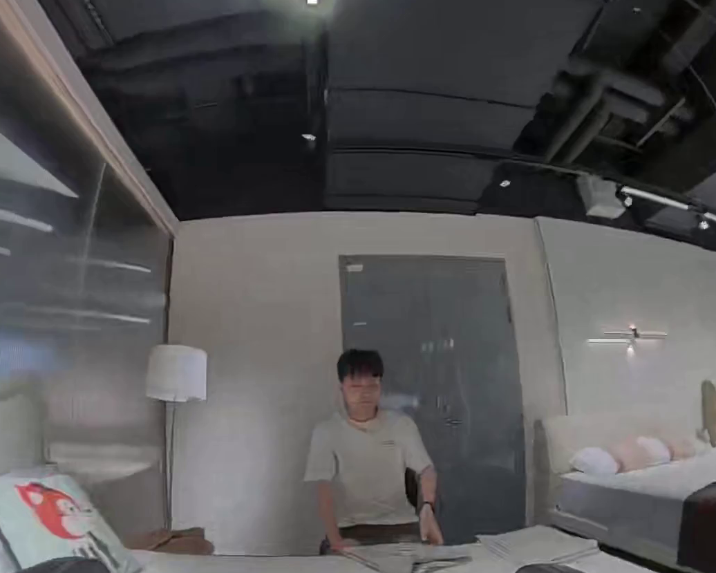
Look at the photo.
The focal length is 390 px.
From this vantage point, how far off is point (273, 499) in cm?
239 cm
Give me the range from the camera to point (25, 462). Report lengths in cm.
95 cm
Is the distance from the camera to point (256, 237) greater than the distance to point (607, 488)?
Yes
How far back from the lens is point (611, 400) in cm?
296 cm
